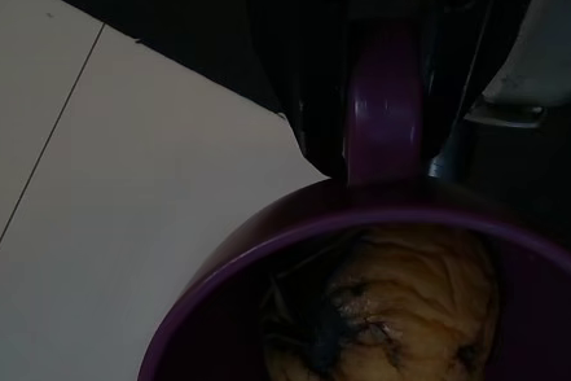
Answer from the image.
**What's the camera depth reading for the handle @ [385, 83]?
[A] 0.076m [B] 0.129m**
A

**How long is the handle @ [385, 83] physically?
[A] 0.011m [B] 0.024m [C] 0.053m**
B

**How wide is the handle @ [385, 83] from the gripper's point of view (meters)?**
0.011m.

